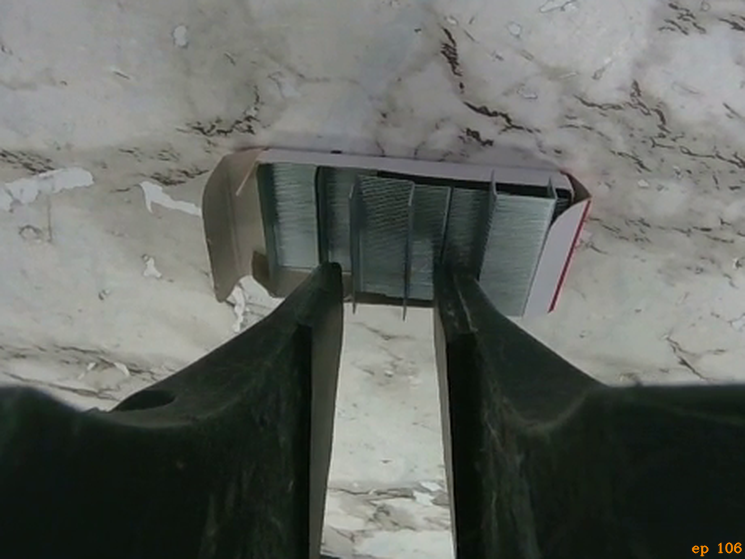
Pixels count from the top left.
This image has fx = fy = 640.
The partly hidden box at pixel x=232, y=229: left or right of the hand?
The partly hidden box at pixel x=232, y=229? left.

